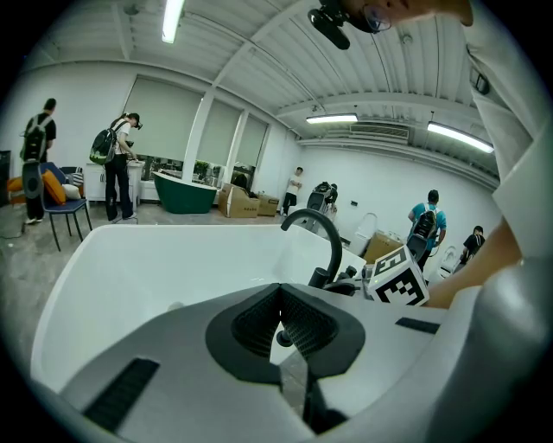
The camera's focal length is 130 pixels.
The range from the camera to point (369,176) is 2.69 metres.
From the viewpoint of this photo, point (367,257) is 2.09 metres away.
From point (359,196) to point (238,101) it is 3.64 metres.
For point (350,150) versus point (238,101), the deeper object is point (350,150).
Of point (359,196) and point (301,256), the camera is farther from point (359,196).
